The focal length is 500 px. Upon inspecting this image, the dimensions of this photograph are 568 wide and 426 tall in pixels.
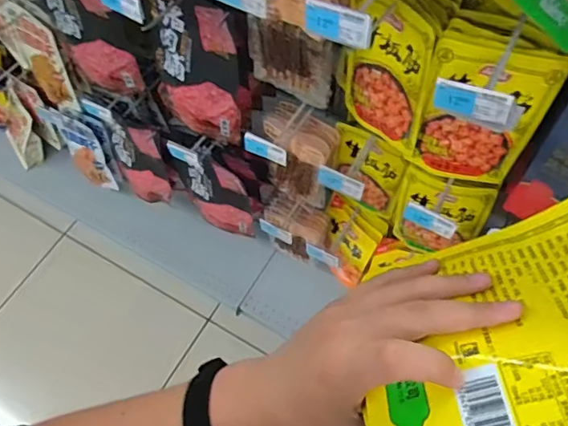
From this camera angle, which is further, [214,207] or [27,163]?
[27,163]

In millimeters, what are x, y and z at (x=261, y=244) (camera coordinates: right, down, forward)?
(-68, 92, 1456)

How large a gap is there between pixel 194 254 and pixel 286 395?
128.6cm

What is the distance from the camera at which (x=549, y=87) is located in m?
0.654

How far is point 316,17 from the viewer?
56.9 centimetres

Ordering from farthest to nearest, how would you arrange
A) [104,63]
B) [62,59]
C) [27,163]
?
[27,163], [62,59], [104,63]

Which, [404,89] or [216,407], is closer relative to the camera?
[216,407]

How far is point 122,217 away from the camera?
5.510 feet

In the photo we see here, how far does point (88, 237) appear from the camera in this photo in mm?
1732

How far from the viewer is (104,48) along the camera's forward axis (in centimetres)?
103.6

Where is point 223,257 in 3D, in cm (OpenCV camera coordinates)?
(-18.7, 13.8, 151.7)

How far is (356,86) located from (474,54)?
230mm

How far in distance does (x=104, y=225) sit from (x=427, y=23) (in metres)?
1.365

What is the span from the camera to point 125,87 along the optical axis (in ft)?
3.708

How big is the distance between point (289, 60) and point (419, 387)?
64.4 centimetres

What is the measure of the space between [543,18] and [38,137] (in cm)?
153.9

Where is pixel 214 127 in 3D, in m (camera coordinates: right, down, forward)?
(-0.146, -0.178, 1.044)

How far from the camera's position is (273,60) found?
831mm

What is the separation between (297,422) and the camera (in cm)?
29.3

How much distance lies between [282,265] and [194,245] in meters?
0.277

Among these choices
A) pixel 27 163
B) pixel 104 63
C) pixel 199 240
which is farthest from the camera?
pixel 27 163

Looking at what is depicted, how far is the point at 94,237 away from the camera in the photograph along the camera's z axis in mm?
1726

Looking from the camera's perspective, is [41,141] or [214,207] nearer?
[214,207]
